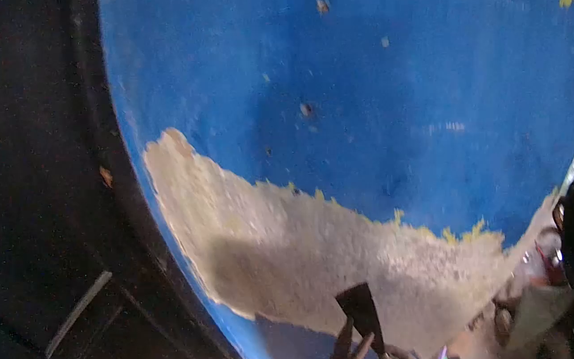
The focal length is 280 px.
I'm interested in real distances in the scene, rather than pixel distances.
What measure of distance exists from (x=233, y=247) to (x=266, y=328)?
1.082 ft

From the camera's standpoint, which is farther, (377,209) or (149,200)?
(149,200)

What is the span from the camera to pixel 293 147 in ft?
0.957

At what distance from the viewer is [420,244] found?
29.5 centimetres

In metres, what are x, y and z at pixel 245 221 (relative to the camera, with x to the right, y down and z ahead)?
(-0.063, 0.063, 0.404)

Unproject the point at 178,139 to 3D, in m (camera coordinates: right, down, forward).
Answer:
(-0.152, -0.054, 0.360)

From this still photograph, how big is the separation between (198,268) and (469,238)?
1.785 feet

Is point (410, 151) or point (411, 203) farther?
point (411, 203)

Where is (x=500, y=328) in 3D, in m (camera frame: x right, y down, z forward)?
(1.183, 0.900, 1.053)

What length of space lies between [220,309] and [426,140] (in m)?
0.708

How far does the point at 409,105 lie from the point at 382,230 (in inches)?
6.19

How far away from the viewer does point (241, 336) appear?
81.1cm

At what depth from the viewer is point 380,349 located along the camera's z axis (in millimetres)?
331

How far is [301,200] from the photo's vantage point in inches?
13.08

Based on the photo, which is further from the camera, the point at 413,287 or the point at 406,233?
the point at 413,287

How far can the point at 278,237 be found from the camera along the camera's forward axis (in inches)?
15.48

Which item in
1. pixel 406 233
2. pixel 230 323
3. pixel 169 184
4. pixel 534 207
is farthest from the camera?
pixel 230 323

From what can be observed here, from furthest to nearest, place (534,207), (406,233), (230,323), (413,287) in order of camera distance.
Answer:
(230,323)
(413,287)
(406,233)
(534,207)

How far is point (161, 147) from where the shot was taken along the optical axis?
386 millimetres

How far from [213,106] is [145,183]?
0.782ft

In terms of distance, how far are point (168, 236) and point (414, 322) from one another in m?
0.497

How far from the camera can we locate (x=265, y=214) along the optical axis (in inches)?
14.74

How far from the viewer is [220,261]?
1.716 ft
